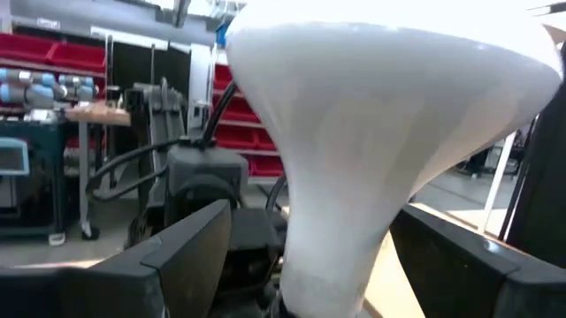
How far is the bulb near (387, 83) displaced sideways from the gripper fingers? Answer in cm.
Right by 1.3 cm
